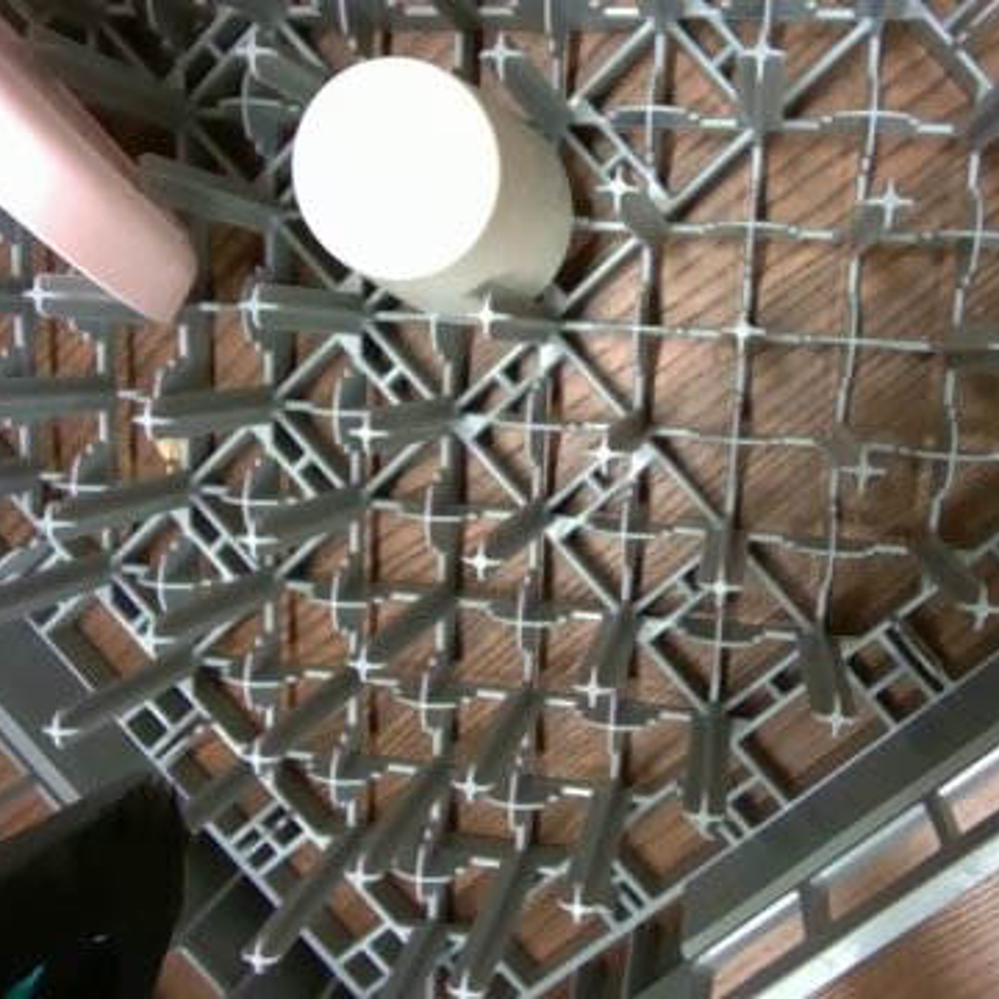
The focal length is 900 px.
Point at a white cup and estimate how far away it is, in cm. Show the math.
Pixel: (434, 198)
Opposite edges: (377, 280), (487, 97)
Size in pixels = sqrt((487 - 377)^2 + (280 - 97)^2) = 214 px
Real size ≈ 5.7 cm
Distance from the camera = focal length * real size / size in pixels = 900 * 5.7 / 214 = 24.0 cm
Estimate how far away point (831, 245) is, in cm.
32.7
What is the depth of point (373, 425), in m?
0.306
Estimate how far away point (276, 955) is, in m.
0.313
